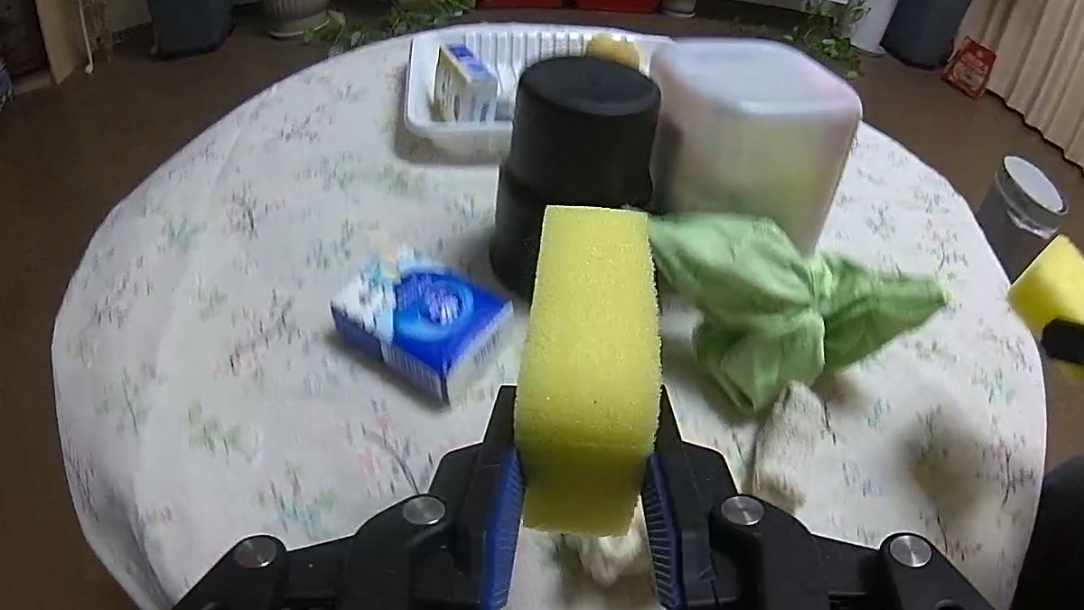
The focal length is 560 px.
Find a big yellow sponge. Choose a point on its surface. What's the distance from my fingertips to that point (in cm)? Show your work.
Where the fingertips would meet: pixel (577, 406), depth ≈ 13.1 cm
Big yellow sponge: pixel (585, 408), depth ≈ 8.8 cm
Forward = object depth − fingertip depth = 8.8 − 13.1 = -4.3 cm
Right of the fingertips ≈ 0.1 cm
Down from the fingertips ≈ -1.1 cm
Straight-line distance = √(forward² + right² + down²) = √((-4.3)² + 0.1² + (-1.1)²) = 4.4 cm
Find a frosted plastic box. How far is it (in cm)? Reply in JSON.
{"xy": [756, 123], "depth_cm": 24.6}
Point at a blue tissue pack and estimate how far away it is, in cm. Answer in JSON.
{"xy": [405, 310], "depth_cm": 24.6}
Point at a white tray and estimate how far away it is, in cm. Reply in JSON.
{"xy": [505, 45], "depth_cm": 51.2}
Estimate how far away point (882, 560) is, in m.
0.063
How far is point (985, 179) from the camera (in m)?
1.604
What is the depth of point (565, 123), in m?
0.237
